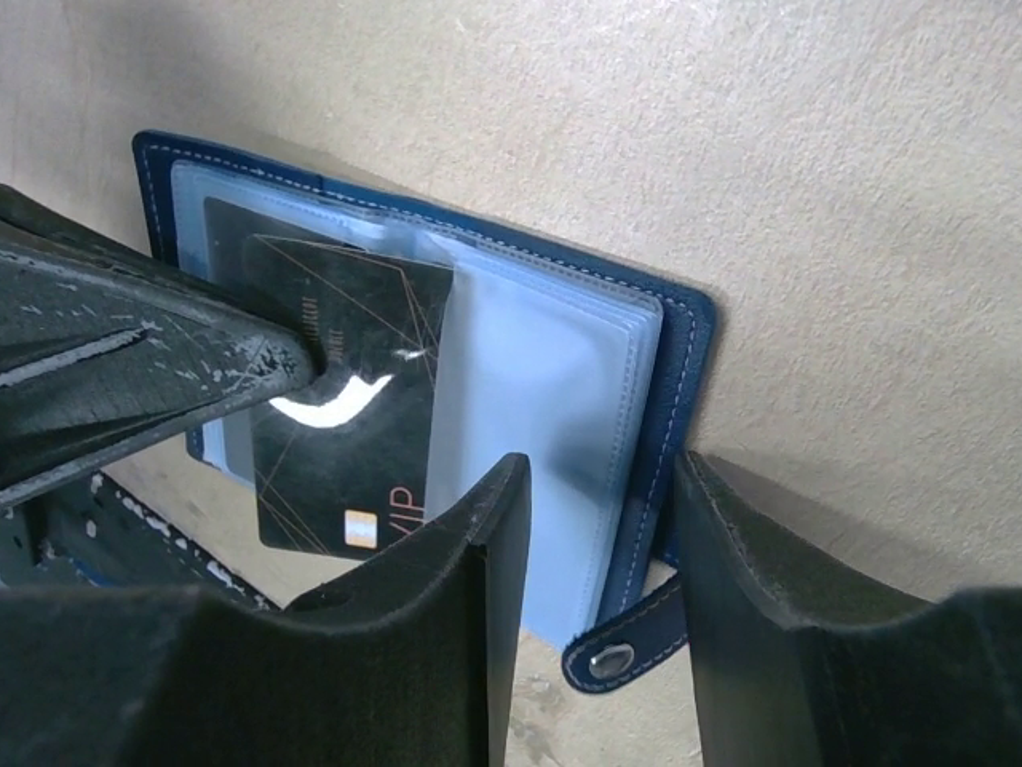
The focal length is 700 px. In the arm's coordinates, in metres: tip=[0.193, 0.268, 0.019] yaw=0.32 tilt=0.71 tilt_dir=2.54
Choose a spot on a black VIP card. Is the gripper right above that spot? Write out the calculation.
Black VIP card: pixel (344, 432)
Spot straight below the gripper: (607, 460)
Gap right in the image ≈ -0.073 m
Gap up in the image ≈ -0.004 m
Image right, in the arm's axes = (cos(yaw), sin(yaw)) = (cos(0.32), sin(0.32)) = (0.949, 0.315)
Image up, in the arm's axes = (-sin(yaw), cos(yaw)) = (-0.315, 0.949)
Move = gap right * image right + gap up * image up = -0.073 * (0.949, 0.315) + (-0.004) * (-0.315, 0.949) = (-0.068, -0.027) m
Target = tip + move = (0.193, 0.268) + (-0.068, -0.027) = (0.125, 0.241) m
Distance to move = sqrt((-0.068)^2 + (-0.027)^2) = 0.073 m
Lined up (within 0.02 m)? 0.073 >= 0.02, so no
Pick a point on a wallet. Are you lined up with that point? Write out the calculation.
Wallet: pixel (574, 342)
Spot straight below the gripper: (607, 460)
Gap right in the image ≈ -0.007 m
Gap up in the image ≈ 0.027 m
Image right, in the arm's axes = (cos(yaw), sin(yaw)) = (cos(0.32), sin(0.32)) = (0.949, 0.315)
Image up, in the arm's axes = (-sin(yaw), cos(yaw)) = (-0.315, 0.949)
Move = gap right * image right + gap up * image up = -0.007 * (0.949, 0.315) + 0.027 * (-0.315, 0.949) = (-0.015, 0.023) m
Target = tip + move = (0.193, 0.268) + (-0.015, 0.023) = (0.178, 0.291) m
Distance to move = sqrt((-0.015)^2 + 0.023^2) = 0.027 m
Lined up (within 0.02 m)? 0.027 >= 0.02, so no
